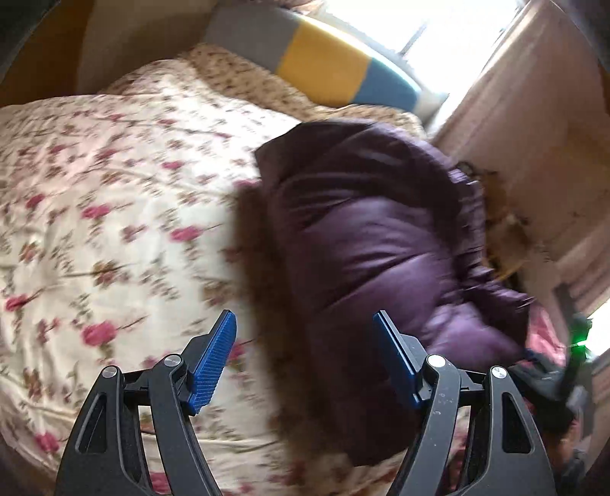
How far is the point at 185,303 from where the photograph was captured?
17.6 cm

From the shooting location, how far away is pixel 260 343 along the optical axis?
18.7cm

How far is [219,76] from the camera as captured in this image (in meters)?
0.690

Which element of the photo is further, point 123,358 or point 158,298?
point 158,298

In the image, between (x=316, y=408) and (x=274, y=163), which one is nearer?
(x=316, y=408)

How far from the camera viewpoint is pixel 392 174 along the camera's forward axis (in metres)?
0.185

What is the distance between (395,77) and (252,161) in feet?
3.425

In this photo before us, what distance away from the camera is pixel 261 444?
0.432 feet

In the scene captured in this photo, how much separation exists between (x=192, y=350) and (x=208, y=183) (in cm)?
24.5

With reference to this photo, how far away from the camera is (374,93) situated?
89.9 cm

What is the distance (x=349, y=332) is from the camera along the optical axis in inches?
5.52

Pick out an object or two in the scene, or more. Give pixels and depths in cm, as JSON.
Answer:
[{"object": "purple padded coat", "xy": [366, 244], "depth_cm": 15.8}, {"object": "floral quilt", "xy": [114, 214], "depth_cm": 17.9}]

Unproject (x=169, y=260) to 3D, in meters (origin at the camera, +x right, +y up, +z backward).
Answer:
(-0.123, -0.006, -0.189)

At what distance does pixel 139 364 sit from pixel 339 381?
14.4 cm

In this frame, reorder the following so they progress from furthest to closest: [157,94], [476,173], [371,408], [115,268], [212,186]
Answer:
[476,173], [157,94], [212,186], [115,268], [371,408]

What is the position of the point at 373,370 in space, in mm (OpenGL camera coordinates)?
(42, -70, -125)

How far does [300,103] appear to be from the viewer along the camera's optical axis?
80.1 centimetres

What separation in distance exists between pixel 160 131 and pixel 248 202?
8.28 inches
